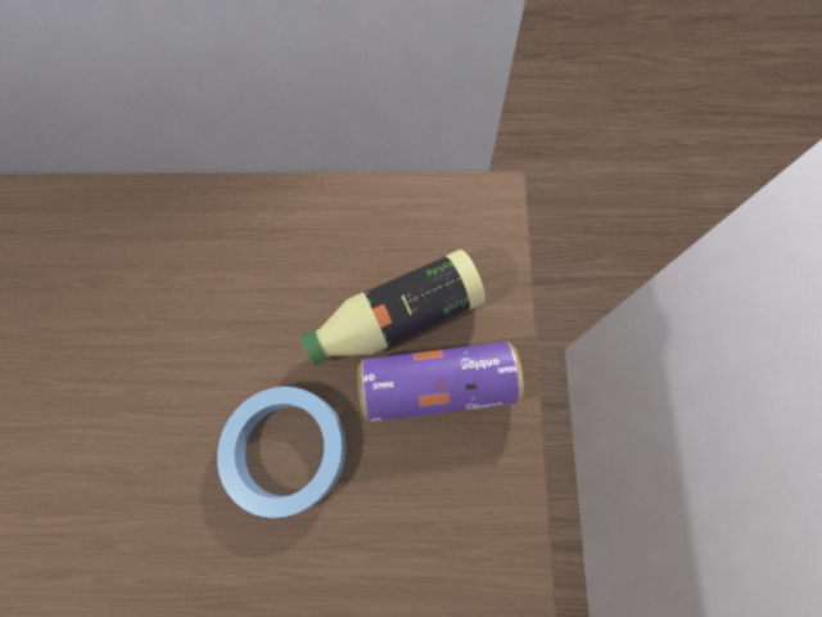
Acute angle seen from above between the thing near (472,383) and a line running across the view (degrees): 7
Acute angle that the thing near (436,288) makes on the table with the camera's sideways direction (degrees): 25
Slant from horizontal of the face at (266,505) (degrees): 0
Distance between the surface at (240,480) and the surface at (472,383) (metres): 0.206
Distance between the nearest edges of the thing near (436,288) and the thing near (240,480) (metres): 0.023
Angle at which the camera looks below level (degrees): 72
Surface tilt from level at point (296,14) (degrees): 90
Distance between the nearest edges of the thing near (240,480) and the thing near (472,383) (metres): 0.023
